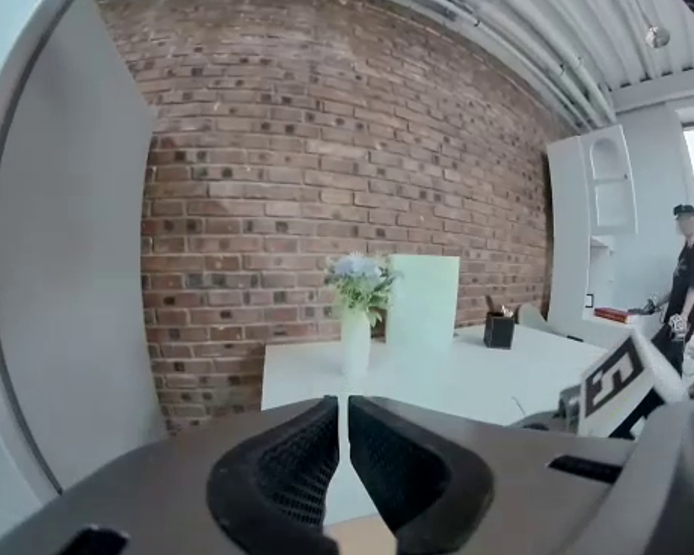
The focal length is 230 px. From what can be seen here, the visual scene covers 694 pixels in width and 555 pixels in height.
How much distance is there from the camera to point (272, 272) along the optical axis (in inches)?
28.47

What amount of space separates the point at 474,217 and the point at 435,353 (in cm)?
71.8

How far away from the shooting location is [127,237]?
44.6cm

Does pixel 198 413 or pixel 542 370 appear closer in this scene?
pixel 542 370

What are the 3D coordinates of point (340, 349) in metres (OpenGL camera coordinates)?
(-0.022, -0.240, -0.737)

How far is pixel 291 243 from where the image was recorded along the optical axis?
2.427ft

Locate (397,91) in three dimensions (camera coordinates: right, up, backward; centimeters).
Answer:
(22.7, 82.3, -84.6)

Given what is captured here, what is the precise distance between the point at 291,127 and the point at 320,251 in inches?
17.80

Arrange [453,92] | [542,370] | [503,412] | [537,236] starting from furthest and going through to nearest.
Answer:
[537,236], [453,92], [542,370], [503,412]

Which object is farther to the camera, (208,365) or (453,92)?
(453,92)

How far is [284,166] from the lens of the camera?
71.3 centimetres

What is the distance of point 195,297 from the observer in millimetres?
638

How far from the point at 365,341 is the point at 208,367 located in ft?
1.794

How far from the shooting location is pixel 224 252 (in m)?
0.664

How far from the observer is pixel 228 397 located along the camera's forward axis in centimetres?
68.6

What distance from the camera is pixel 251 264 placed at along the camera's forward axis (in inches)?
27.45

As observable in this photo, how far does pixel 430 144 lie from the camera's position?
91.7cm

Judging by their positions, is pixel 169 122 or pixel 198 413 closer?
pixel 169 122

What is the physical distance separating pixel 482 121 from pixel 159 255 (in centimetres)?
162.7

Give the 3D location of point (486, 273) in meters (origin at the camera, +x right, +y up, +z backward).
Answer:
(0.726, 0.025, -1.090)

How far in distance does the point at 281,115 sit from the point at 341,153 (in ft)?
0.832

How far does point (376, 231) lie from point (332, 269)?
0.393 metres

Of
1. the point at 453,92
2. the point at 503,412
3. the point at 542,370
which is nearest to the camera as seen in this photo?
the point at 503,412
